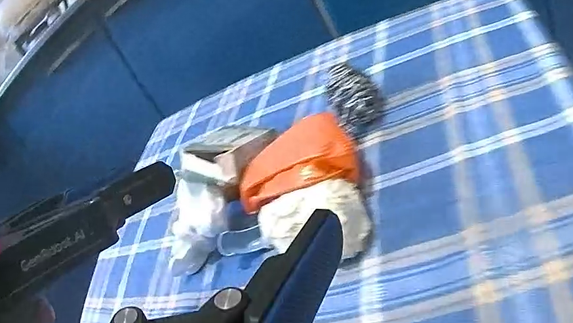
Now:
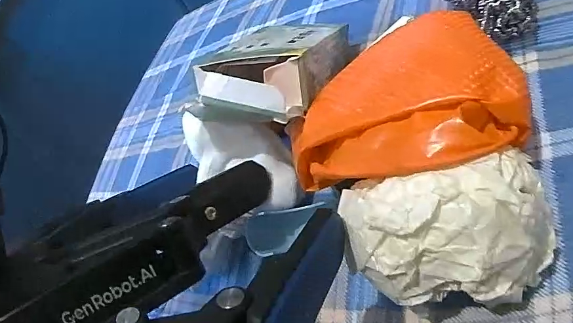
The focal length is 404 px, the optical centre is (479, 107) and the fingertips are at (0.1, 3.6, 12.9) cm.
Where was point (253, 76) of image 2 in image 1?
[210, 159]
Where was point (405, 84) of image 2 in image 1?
[292, 153]
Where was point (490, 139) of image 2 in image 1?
[326, 174]
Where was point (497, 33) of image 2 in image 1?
[354, 122]
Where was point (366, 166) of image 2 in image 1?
[273, 192]
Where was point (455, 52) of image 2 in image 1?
[317, 135]
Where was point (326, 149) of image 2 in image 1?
[257, 189]
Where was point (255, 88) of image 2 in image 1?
[210, 166]
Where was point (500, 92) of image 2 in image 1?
[335, 152]
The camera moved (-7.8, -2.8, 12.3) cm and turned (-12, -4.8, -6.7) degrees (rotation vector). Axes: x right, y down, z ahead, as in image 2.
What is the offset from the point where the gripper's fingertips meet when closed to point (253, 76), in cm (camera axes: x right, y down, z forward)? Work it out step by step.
Match in image 1: (210, 159)
Lens distortion: too large to triangulate
Depth ≈ 15.0 cm
Right of the camera ≈ -9.5 cm
Down from the camera ≈ -1.3 cm
From the fingertips = (right, down, depth) - fingertips = (-9.5, -1.3, 15.0) - (0.1, 3.6, 12.9) = (-9.6, -4.9, 2.1) cm
If I closed now, would that point be between the fingertips? no
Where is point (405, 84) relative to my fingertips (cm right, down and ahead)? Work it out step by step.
Match in image 1: (292, 153)
Lens distortion: too large to triangulate
Depth ≈ 13.5 cm
Right of the camera = (x - centre x) * depth / focal length = (405 - 479) * 13.5 / 404 = -2.5 cm
Down from the camera = (y - centre y) * depth / focal length = (84 - 107) * 13.5 / 404 = -0.8 cm
From the fingertips = (right, down, depth) - fingertips = (-2.5, -0.8, 13.5) - (0.1, 3.6, 12.9) = (-2.6, -4.4, 0.6) cm
If I closed now, would that point be between the fingertips? no
